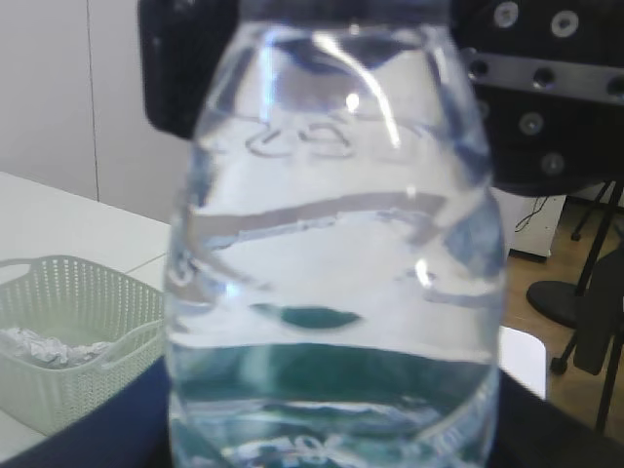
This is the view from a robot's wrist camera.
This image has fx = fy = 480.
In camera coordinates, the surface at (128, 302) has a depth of 0.555 meters.
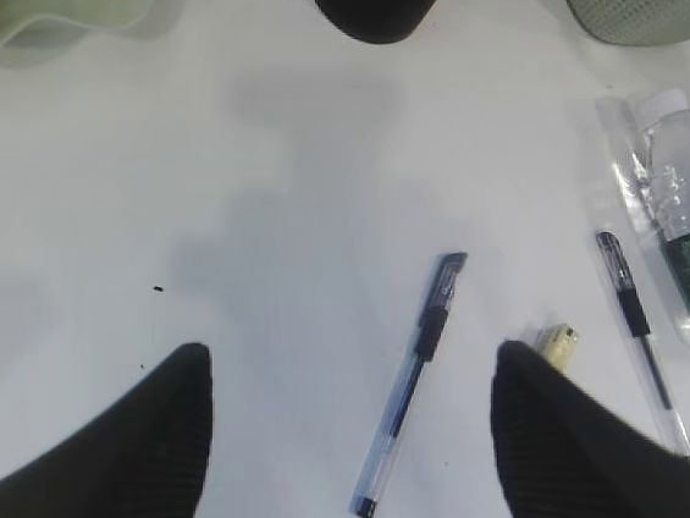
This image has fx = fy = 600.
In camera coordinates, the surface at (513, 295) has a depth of 0.359 meters.
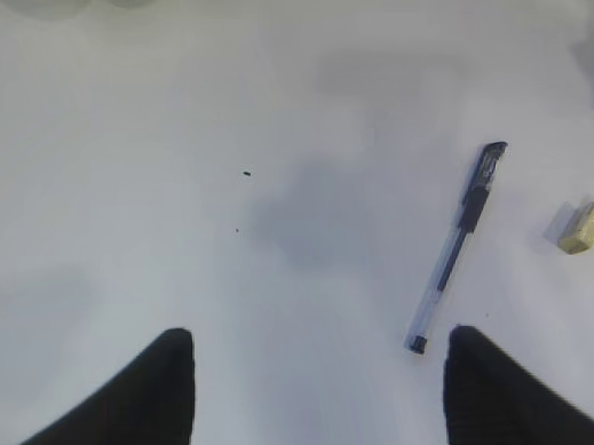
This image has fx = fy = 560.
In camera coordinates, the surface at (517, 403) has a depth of 0.086 meters.
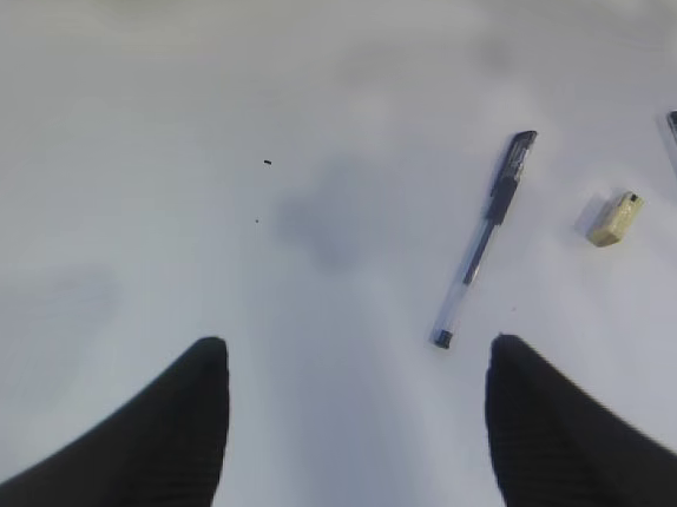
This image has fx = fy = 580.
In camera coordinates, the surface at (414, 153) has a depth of 0.354 meters.
